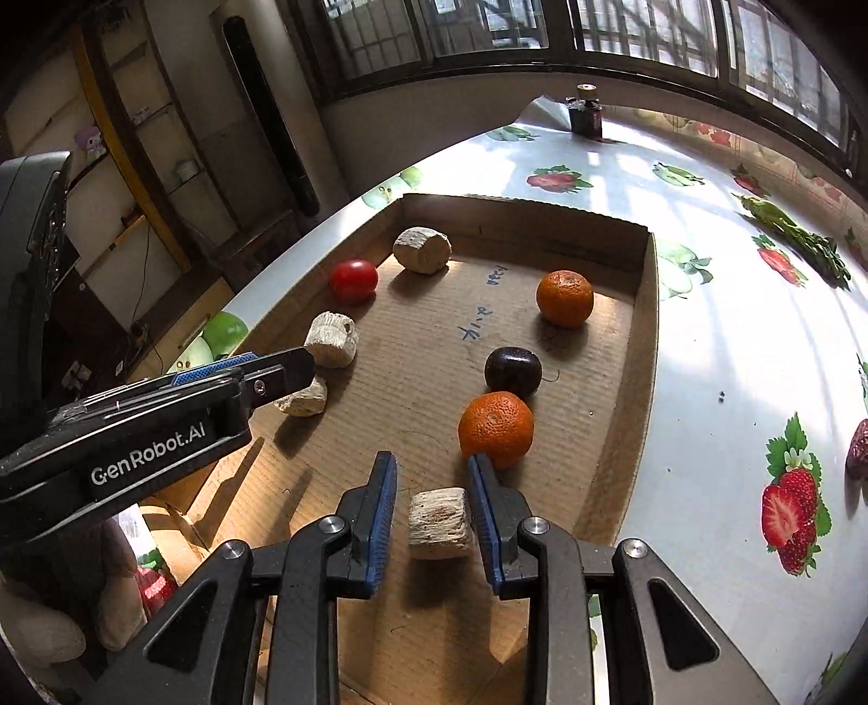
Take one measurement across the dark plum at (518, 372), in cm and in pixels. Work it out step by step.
Real span ≈ 2.7 cm
Edges: (485, 363), (542, 379)
Span in the image = √((542 - 485)² + (379 - 363)²) = 59 px
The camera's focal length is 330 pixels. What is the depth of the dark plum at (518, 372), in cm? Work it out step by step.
Depth = focal length · real span / span in the image = 330 · 2.7 / 59 = 15.1 cm
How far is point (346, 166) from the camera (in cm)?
165.5
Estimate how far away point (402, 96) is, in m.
1.126
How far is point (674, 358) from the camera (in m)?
0.151
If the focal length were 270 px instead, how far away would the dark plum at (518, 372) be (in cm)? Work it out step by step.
Depth = focal length · real span / span in the image = 270 · 2.7 / 59 = 12.4 cm
